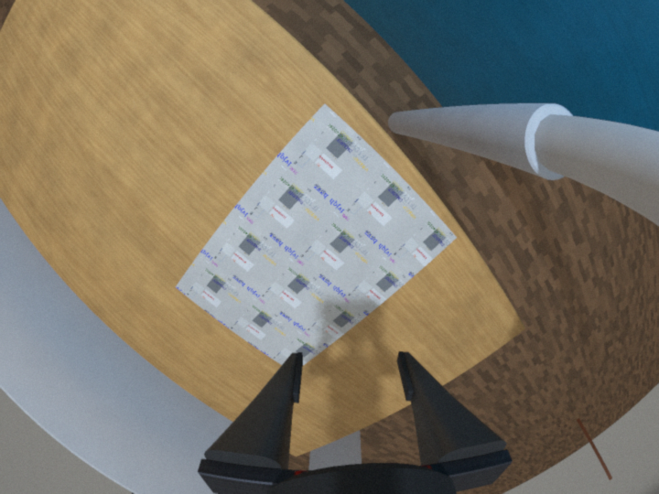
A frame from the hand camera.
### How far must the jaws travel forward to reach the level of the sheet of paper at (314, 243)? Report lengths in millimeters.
216 mm

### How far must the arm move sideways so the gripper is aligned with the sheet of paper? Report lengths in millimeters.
left 28 mm

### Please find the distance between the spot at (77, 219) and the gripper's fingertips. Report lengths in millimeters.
436 mm

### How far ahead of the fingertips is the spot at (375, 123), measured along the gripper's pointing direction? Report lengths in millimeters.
216 mm

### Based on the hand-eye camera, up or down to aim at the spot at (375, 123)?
up

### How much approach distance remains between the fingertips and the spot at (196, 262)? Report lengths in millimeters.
219 mm

